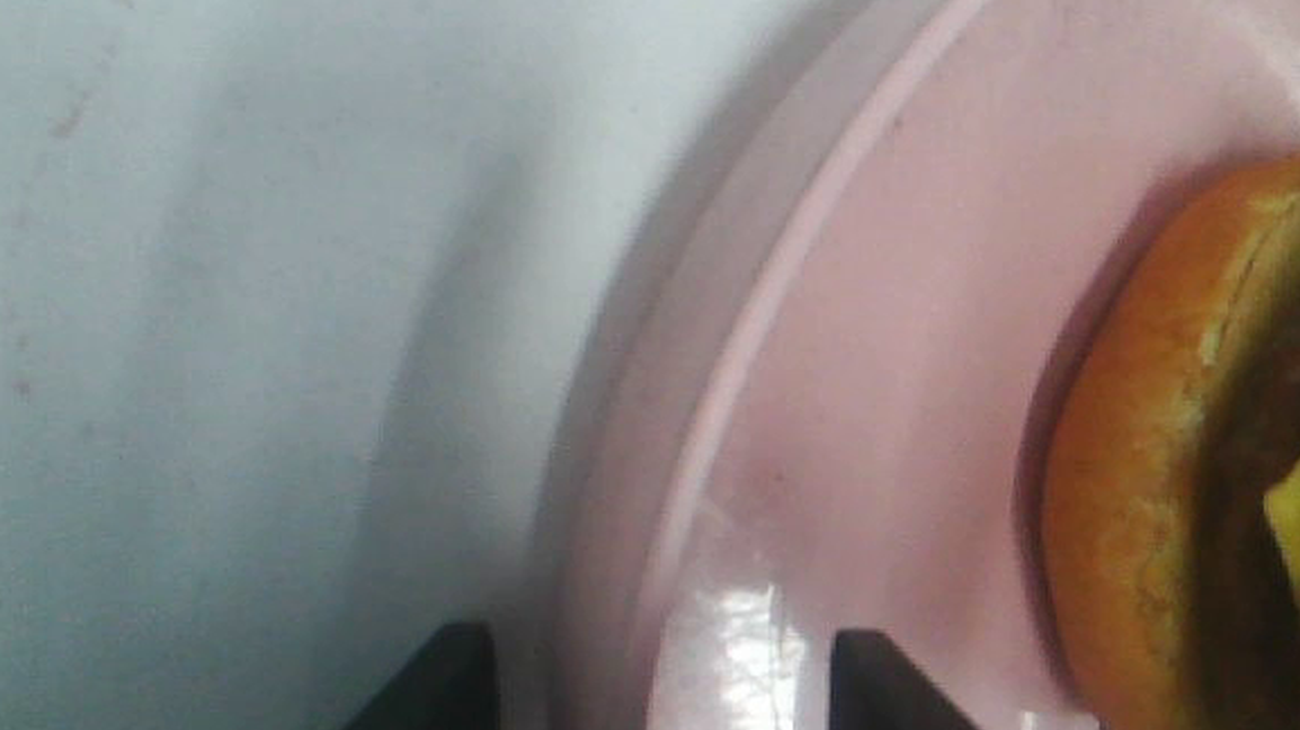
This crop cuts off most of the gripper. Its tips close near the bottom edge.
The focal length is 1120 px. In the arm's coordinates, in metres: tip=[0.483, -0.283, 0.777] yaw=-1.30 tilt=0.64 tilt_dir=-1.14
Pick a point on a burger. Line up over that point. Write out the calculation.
Burger: pixel (1201, 526)
Where the gripper would land: (591, 660)
Offset right in the image ≈ 0.077 m
Offset up in the image ≈ 0.010 m
Image right, in the arm's axes = (cos(yaw), sin(yaw)) = (cos(-1.30), sin(-1.30)) = (0.267, -0.964)
Image up, in the arm's axes = (-sin(yaw), cos(yaw)) = (0.964, 0.267)
Move = offset right × image right + offset up × image up = 0.077 × (0.267, -0.964) + 0.010 × (0.964, 0.267) = (0.030, -0.072) m
Goal = tip + move = (0.483, -0.283) + (0.030, -0.072) = (0.513, -0.355) m
Length of the move = √(0.030² + (-0.072)²) = 0.078 m
Lined up before moving (within 0.02 m)? 0.078 ≥ 0.02, so no
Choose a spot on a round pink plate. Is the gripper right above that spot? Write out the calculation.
Round pink plate: pixel (888, 350)
Where the gripper would land: (591, 660)
Offset right in the image ≈ 0.048 m
Offset up in the image ≈ 0.031 m
Image right, in the arm's axes = (cos(yaw), sin(yaw)) = (cos(-1.30), sin(-1.30)) = (0.267, -0.964)
Image up, in the arm's axes = (-sin(yaw), cos(yaw)) = (0.964, 0.267)
Move = offset right × image right + offset up × image up = 0.048 × (0.267, -0.964) + 0.031 × (0.964, 0.267) = (0.043, -0.038) m
Goal = tip + move = (0.483, -0.283) + (0.043, -0.038) = (0.526, -0.321) m
Length of the move = √(0.043² + (-0.038)²) = 0.057 m
Lined up (within 0.02 m)? 0.057 ≥ 0.02, so no
